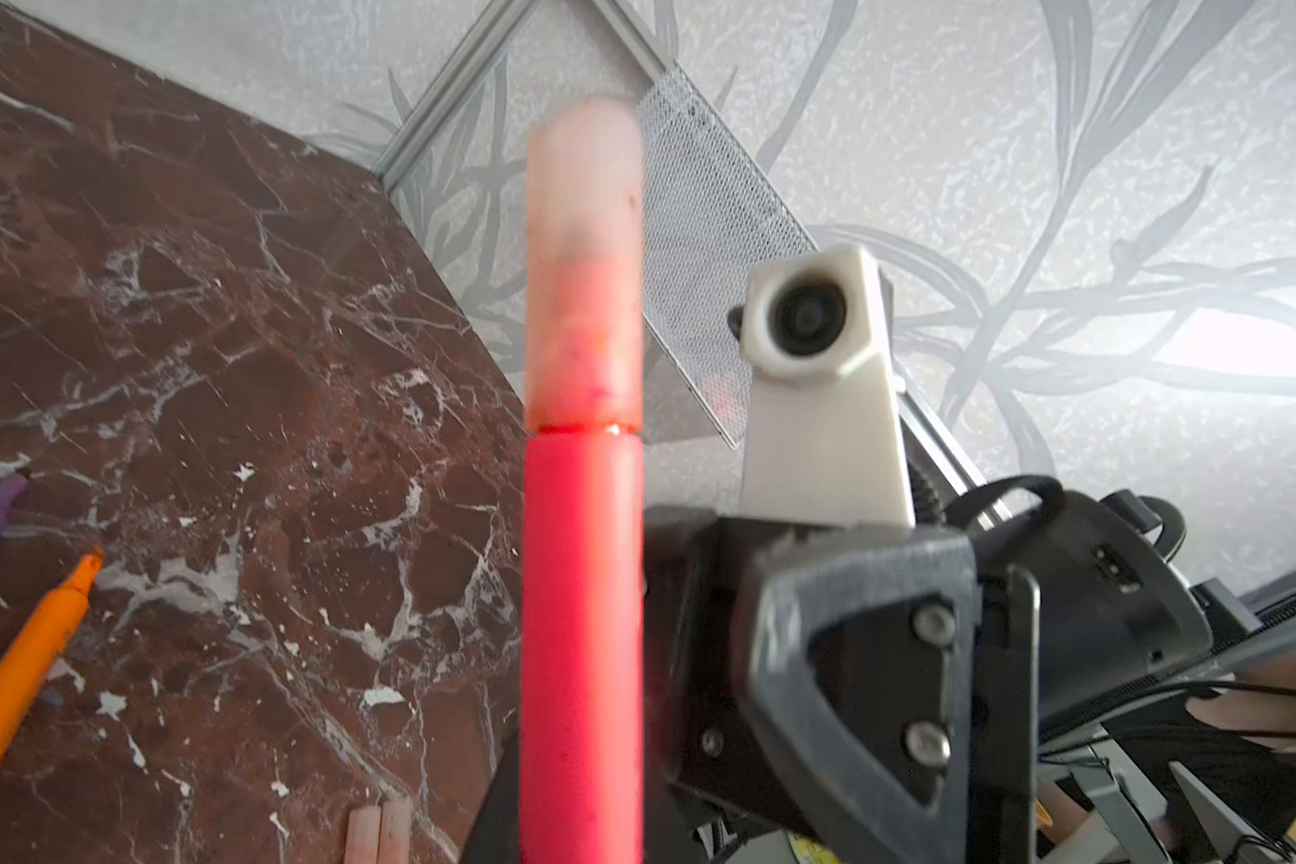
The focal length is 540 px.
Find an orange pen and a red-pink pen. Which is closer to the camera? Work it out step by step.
Orange pen: at (14, 681), depth: about 20.3 cm
Red-pink pen: at (580, 602), depth: about 6.0 cm
Comparison: 6.0 < 20.3
Answer: red-pink pen
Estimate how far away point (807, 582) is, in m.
0.08
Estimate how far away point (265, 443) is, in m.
0.36
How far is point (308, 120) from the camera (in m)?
0.67
